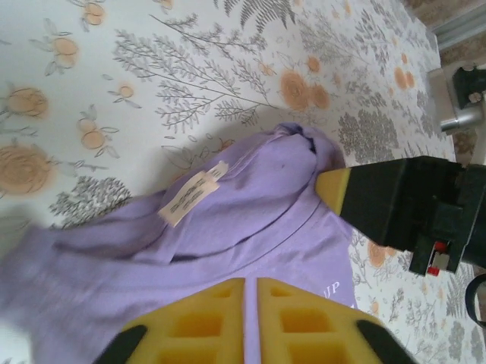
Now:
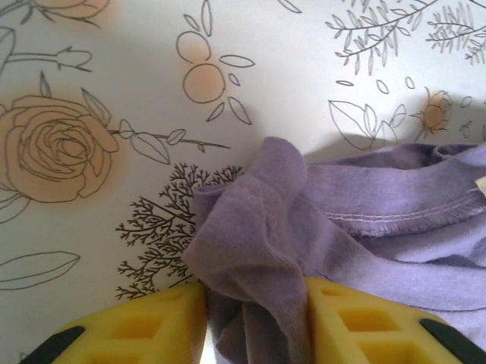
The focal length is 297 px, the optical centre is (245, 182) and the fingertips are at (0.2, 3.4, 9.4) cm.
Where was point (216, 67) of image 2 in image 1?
[98, 133]
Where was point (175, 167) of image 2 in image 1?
[80, 177]
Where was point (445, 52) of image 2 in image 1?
[228, 121]
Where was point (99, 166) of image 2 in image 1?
[40, 177]
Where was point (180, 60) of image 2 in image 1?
[79, 131]
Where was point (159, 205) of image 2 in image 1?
[72, 196]
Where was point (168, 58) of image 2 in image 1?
[73, 130]
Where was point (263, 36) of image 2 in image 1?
[122, 118]
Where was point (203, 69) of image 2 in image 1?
[92, 134]
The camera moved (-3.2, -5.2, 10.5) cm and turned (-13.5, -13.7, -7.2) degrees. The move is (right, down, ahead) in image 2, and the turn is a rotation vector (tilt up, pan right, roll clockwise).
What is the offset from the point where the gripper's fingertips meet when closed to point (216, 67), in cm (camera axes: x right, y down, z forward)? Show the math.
Same point in image 1: (98, 133)
Lens distortion: small
Without the rotation = (98, 133) rotated by (13.5, 13.7, 7.2) degrees = (183, 50)
Shift in x = 183 - 216 = -33 px
Pixels from centre = 183 - 245 = -62 px
Depth = (focal length · move right - pixels from centre · move ahead) / shift = (297 · (-3.2) - (-62) · 10.5) / (-33) = (-950.4 - (-651)) / (-33) = -299.4 / (-33) = 9.1 cm
Right of the camera = (x - centre x) · depth / focal length = (216 - 245) · 9.1 / 297 = -0.9 cm
Down from the camera = (y - centre y) · depth / focal length = (67 - 182) · 9.1 / 297 = -3.5 cm
From the fingertips = (right, down, depth) - fingertips = (-0.9, -3.5, 9.1) - (0.2, 3.4, 9.4) = (-1.1, -6.9, -0.3) cm
Between the fingers? no
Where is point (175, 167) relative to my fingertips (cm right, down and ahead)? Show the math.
Same point in image 1: (80, 177)
Lens distortion: small
Without the rotation = (80, 177) rotated by (13.5, 13.7, 7.2) degrees = (165, 94)
Shift in y = 94 - 167 = -73 px
Pixels from centre = 94 - 182 = -88 px
Depth = (focal length · move down - pixels from centre · move ahead) / shift = (297 · (-5.2) - (-88) · 10.5) / (-73) = (-1544.4 - (-924)) / (-73) = -620.4 / (-73) = 8.5 cm
Right of the camera = (x - centre x) · depth / focal length = (175 - 245) · 8.5 / 297 = -2.0 cm
Down from the camera = (y - centre y) · depth / focal length = (167 - 182) · 8.5 / 297 = -0.4 cm
From the fingertips = (right, down, depth) - fingertips = (-2.0, -0.4, 8.5) - (0.2, 3.4, 9.4) = (-2.2, -3.8, -0.9) cm
Between the fingers? no
